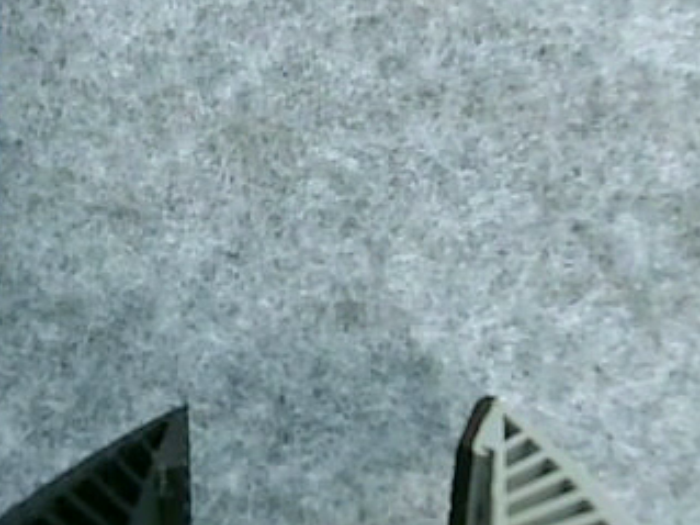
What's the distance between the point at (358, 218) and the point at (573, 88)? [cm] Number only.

3.5

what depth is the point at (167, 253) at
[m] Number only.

0.137

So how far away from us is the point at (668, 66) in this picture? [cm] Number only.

14.5

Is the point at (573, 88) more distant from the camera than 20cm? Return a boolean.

False

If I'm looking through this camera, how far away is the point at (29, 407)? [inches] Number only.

5.3

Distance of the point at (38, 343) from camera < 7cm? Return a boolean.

False

